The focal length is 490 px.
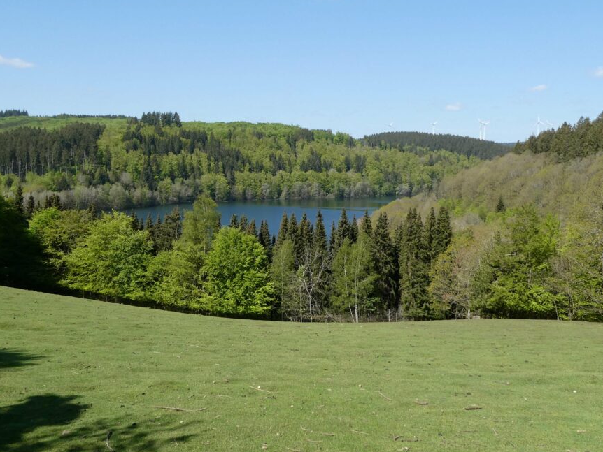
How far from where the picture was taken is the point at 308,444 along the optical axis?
8.95 m

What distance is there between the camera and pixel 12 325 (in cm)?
1813

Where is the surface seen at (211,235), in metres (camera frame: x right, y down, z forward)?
(-13.67, 1.53, 73.66)

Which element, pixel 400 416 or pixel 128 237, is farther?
pixel 128 237

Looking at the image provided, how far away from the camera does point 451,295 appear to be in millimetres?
55204

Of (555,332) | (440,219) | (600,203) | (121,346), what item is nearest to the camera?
(121,346)

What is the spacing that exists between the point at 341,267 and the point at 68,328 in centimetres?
5321

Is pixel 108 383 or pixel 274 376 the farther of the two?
pixel 274 376

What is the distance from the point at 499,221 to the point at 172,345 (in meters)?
60.7

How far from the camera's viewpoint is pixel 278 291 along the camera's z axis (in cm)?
6852

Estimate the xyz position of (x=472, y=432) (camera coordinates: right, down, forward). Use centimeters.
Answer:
(349, 423, 1004)

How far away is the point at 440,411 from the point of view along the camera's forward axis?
11.3m

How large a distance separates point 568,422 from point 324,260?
68.4 meters

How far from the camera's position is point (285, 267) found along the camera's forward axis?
2762 inches

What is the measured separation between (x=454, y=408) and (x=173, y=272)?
52.7 m

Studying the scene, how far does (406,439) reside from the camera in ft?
31.4

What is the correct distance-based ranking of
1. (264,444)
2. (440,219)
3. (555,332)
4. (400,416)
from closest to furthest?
(264,444) → (400,416) → (555,332) → (440,219)

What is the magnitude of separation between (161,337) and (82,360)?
533cm

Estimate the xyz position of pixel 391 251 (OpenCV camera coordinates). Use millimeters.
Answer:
(14205, 4141, 77523)

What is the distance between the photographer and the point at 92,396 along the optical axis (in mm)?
10631

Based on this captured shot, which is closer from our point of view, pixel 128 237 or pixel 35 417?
pixel 35 417

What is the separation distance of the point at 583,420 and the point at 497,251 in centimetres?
3994

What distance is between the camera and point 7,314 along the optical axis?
66.7 ft
